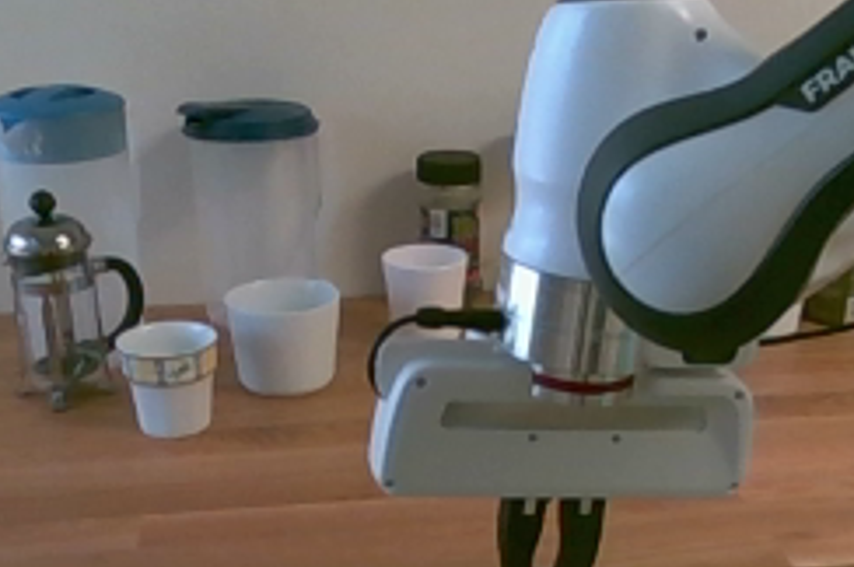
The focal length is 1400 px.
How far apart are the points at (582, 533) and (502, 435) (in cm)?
8.0
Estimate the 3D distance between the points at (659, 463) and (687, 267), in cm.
21.5
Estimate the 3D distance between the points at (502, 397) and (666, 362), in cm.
8.6
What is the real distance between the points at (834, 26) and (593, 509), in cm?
31.7
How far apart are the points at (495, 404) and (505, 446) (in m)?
0.023
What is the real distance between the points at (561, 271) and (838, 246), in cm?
13.2
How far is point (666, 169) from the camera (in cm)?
54.3
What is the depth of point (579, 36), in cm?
64.0
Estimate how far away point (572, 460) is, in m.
0.738
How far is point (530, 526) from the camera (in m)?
0.757
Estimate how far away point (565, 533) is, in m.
0.763
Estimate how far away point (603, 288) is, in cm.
58.0
